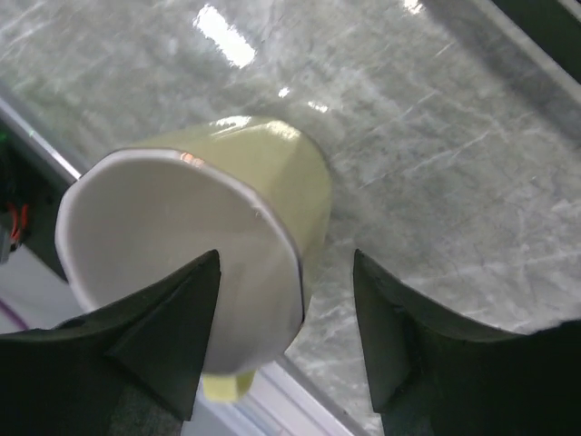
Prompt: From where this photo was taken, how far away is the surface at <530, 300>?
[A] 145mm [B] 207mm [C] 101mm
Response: B

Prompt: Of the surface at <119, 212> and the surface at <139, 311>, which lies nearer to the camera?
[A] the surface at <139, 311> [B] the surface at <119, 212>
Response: A

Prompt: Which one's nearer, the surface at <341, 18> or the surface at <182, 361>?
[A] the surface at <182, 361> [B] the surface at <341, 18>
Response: A

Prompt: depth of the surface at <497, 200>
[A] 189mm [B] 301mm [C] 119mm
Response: A

